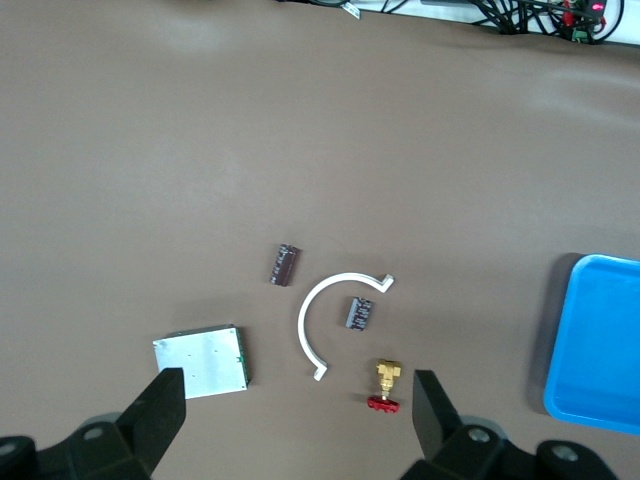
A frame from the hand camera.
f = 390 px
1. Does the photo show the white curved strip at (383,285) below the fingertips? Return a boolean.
False.
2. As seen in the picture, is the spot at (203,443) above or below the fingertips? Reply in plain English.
The spot at (203,443) appears below the fingertips in the picture.
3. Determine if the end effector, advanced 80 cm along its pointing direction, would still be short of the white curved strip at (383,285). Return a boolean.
false
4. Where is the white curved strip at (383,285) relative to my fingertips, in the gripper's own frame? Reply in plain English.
The fingertips will meet the white curved strip at (383,285) after a gripper-frame move of 102 mm to the right, 39 mm down and 429 mm forward.
